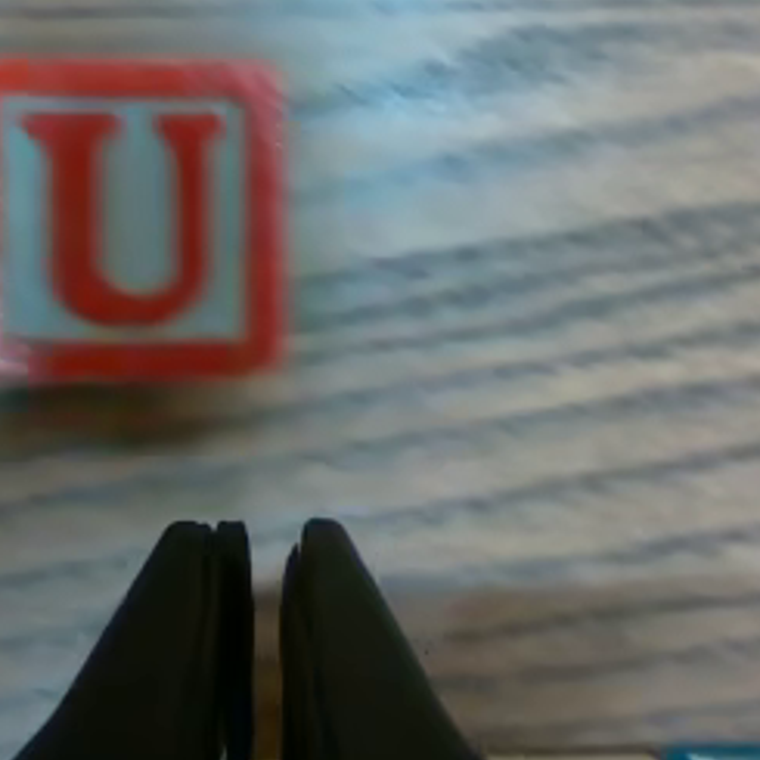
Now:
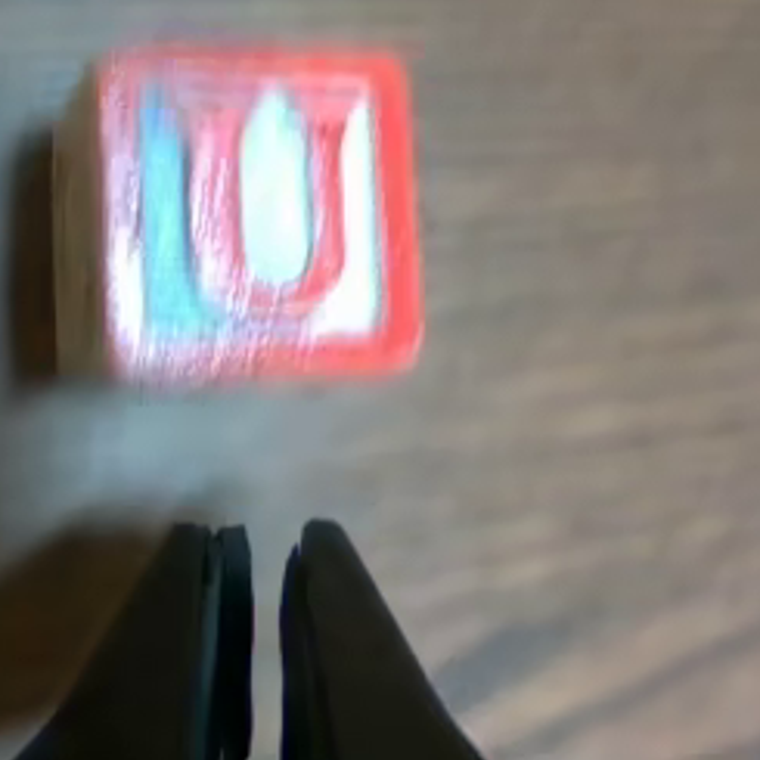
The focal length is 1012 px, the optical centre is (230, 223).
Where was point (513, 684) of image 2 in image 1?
[516, 103]
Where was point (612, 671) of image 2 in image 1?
[627, 114]
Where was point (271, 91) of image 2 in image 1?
moved
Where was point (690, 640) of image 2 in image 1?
[722, 102]
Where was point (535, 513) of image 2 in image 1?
out of view
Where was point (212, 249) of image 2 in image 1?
moved
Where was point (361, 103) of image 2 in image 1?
moved
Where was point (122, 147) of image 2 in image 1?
moved
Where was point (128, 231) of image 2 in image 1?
moved
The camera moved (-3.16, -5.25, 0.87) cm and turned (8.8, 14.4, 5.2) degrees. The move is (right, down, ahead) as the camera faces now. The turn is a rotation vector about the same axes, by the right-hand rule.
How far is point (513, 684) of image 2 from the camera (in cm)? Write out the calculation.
In image 1: (516, 103)
Lens distortion: small
Without the rotation = (516, 103) rotated by (-8.8, -14.4, -5.2) degrees = (249, 248)
Shift in y = 248 − 684 = -436 px
Pixels from centre = 248 − 223 = 25 px
Depth = (focal length × move down − pixels from centre × move ahead) / shift = (1012 × (-5.25) − 25 × 0.87) / (-436) = (-5313 − 21.75) / (-436) = -5334.75 / (-436) = 12.2 cm
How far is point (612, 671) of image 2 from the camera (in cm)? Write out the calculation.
In image 1: (627, 114)
Lens distortion: small
Without the rotation = (627, 114) rotated by (-8.8, -14.4, -5.2) degrees = (349, 250)
Shift in y = 250 − 671 = -421 px
Pixels from centre = 250 − 223 = 27 px
Depth = (focal length × move down − pixels from centre × move ahead) / shift = (1012 × (-5.25) − 27 × 0.87) / (-421) = (-5313 − 23.49) / (-421) = -5336.49 / (-421) = 12.7 cm
